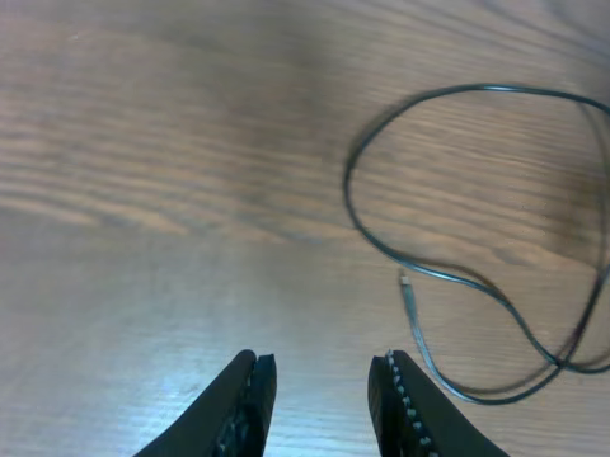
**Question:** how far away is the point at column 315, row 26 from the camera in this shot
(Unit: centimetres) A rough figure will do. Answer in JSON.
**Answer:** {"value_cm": 33}

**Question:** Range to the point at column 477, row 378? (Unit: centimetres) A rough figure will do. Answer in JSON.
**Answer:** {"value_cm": 32}

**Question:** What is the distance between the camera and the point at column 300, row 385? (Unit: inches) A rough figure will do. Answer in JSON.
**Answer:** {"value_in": 12}

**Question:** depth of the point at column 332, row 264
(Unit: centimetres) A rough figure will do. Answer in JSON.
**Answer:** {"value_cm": 31}

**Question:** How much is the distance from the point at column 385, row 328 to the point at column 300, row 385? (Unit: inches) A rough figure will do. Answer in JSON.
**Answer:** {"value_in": 3}

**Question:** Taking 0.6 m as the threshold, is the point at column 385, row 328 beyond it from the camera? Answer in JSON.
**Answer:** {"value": false}

